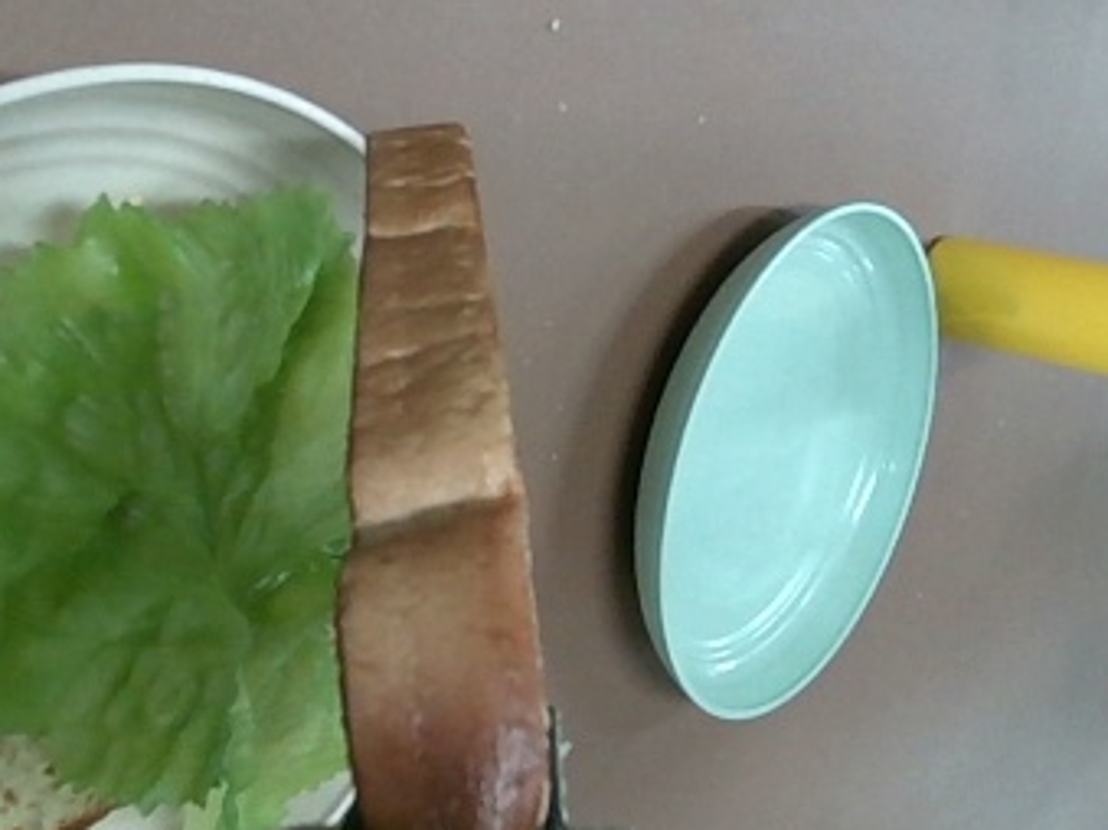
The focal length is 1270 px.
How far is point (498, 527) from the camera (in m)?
0.124
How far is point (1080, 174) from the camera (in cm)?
75.0
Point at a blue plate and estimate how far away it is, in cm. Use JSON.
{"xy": [786, 446], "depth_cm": 51.1}
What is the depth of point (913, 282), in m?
0.530
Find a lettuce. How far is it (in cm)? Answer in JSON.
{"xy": [112, 481], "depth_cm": 23.4}
